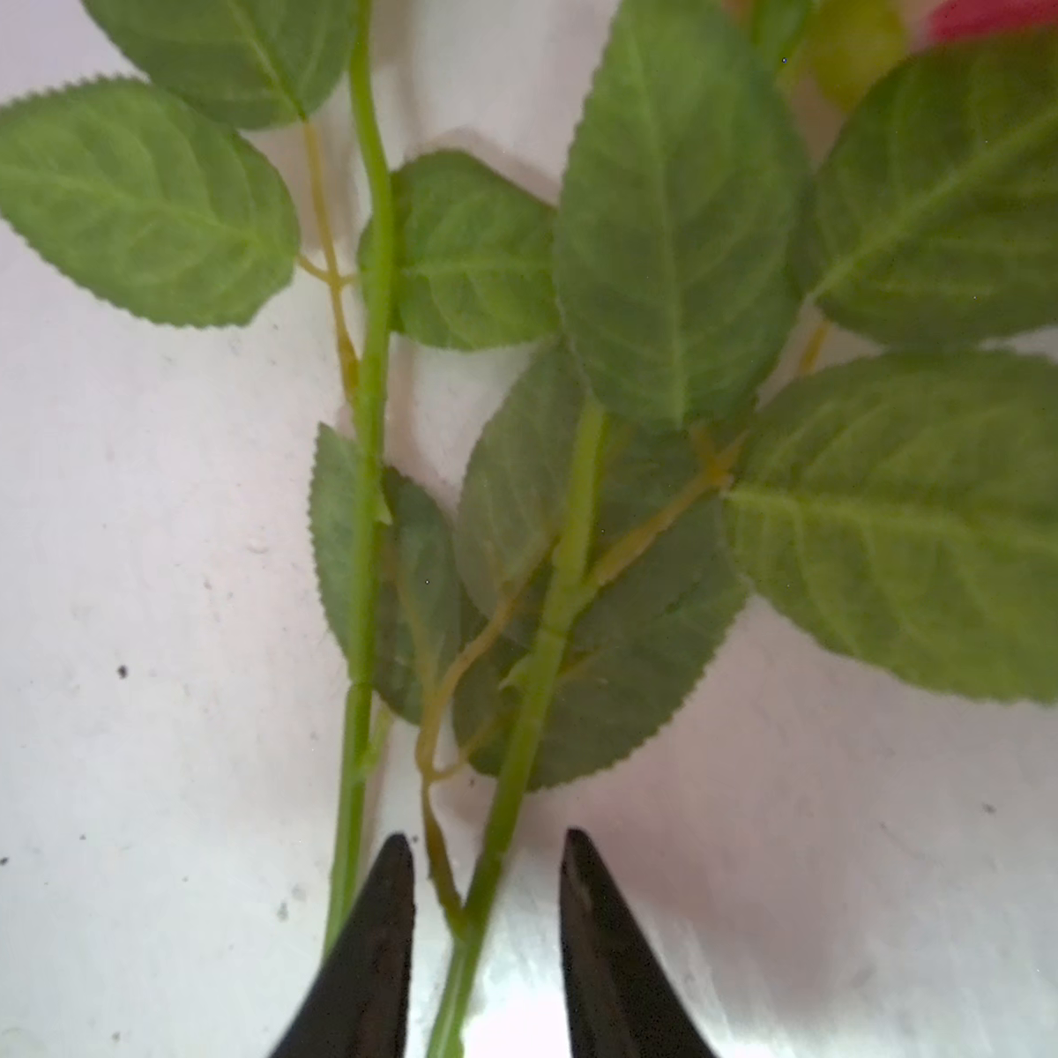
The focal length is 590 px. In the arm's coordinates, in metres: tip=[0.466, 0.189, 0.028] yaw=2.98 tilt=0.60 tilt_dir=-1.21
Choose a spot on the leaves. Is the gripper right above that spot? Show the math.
Leaves: pixel (1037, 183)
Where the gripper would land: (486, 837)
Offset right in the picture ≈ 0.069 m
Offset up in the picture ≈ 0.083 m
Picture right, in the arm's axes = (cos(yaw), sin(yaw)) = (cos(2.98), sin(2.98)) = (-0.987, 0.161)
Picture up, in the arm's axes = (-sin(yaw), cos(yaw)) = (-0.161, -0.987)
Move = offset right × picture right + offset up × picture up = 0.069 × (-0.987, 0.161) + 0.083 × (-0.161, -0.987) = (-0.081, -0.071) m
Goal = tip + move = (0.466, 0.189) + (-0.081, -0.071) = (0.385, 0.118) m
Distance to move = √((-0.081)² + (-0.071)²) = 0.108 m
Lined up (within 0.02 m)? 0.108 ≥ 0.02, so no
